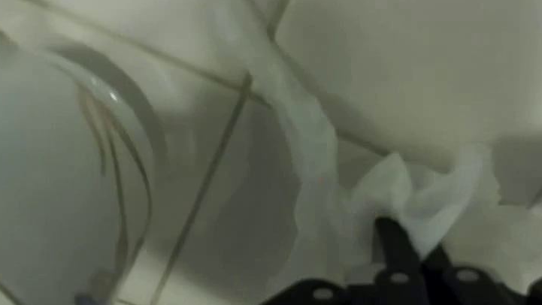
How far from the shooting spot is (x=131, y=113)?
179 millimetres

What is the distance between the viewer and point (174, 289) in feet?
0.753

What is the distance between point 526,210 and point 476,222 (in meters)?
0.035

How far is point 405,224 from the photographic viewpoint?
0.156 metres

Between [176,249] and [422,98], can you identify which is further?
[176,249]

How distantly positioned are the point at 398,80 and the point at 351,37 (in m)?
0.021

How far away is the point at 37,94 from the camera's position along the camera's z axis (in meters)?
0.145

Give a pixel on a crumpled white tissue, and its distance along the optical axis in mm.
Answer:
(317,190), 173 mm

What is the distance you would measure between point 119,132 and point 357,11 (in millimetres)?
79

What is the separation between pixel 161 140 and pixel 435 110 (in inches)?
3.73

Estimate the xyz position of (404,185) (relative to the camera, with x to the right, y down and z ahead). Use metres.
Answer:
(0.040, 0.010, 0.161)

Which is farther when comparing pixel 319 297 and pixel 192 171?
pixel 192 171

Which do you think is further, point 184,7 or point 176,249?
point 176,249

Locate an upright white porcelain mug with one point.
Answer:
(2, 146)

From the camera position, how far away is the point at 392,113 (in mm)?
184

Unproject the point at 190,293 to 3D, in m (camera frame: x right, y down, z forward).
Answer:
(-0.033, 0.059, 0.230)

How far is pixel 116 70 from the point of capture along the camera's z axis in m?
0.187

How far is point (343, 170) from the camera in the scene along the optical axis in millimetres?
195

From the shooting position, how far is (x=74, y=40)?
18.3 cm
